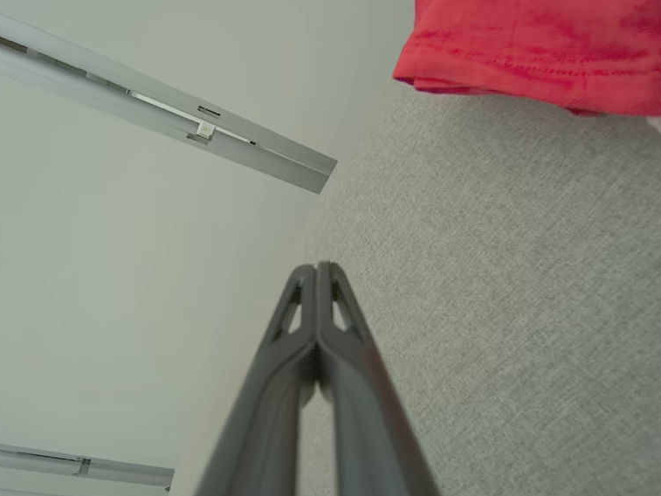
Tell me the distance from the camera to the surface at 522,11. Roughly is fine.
17cm
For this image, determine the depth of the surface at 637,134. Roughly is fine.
16cm
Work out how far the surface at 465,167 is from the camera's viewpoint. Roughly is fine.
24cm
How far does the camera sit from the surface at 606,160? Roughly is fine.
17cm
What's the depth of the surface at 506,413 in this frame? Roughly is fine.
17cm
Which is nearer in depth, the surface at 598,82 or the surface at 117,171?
the surface at 598,82
